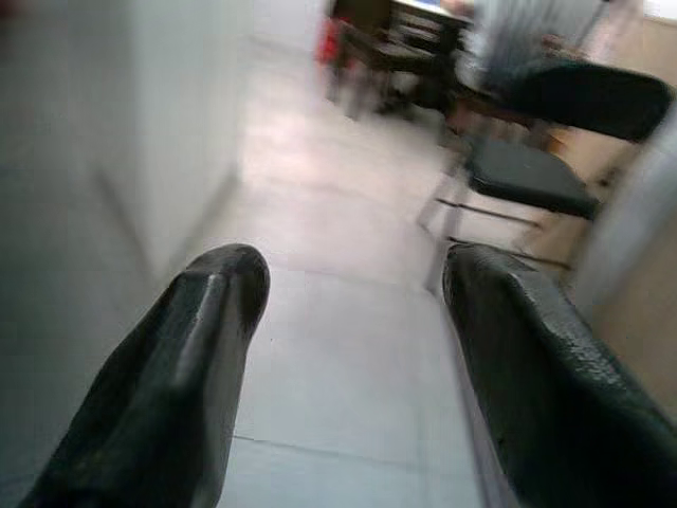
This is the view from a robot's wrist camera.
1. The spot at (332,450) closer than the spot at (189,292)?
no
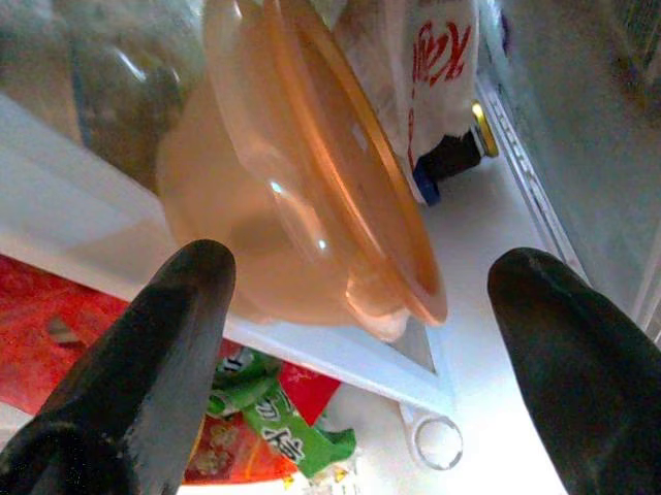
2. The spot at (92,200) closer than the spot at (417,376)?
yes
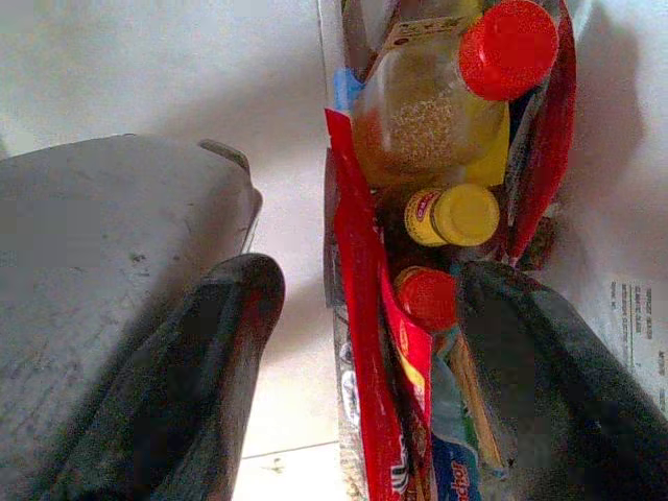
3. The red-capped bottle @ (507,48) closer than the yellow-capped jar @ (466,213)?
yes
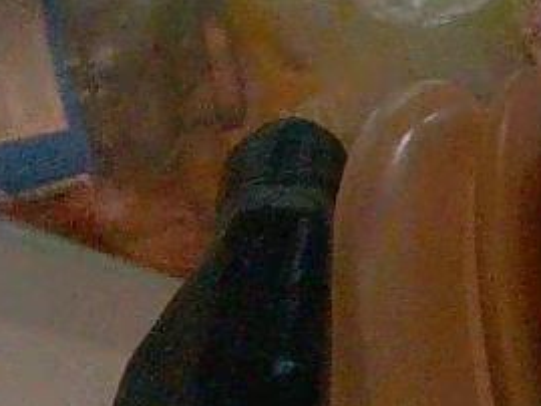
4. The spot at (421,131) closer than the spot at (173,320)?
no
